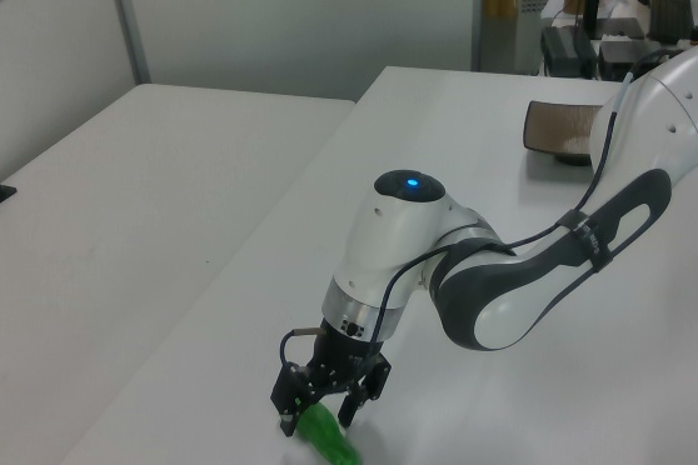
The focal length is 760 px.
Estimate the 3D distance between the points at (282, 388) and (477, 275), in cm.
27.1
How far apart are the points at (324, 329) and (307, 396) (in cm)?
9.0
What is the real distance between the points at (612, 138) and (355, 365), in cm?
35.8
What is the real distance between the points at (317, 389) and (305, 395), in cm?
1.5
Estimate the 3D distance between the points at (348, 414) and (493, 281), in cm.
31.4
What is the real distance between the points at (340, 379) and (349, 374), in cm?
4.2
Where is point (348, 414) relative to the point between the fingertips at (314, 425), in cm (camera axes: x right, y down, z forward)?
4.2, -1.2, 0.9
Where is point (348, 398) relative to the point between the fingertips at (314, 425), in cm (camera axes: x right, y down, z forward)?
4.2, -3.3, 0.8
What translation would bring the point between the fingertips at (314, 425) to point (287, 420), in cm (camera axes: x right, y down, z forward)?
-3.1, -1.5, -4.6
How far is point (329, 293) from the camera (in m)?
0.826
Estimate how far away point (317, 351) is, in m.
0.861
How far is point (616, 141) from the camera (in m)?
0.751
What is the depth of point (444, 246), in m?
0.786
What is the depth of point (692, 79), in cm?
75.0
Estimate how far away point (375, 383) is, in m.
0.932
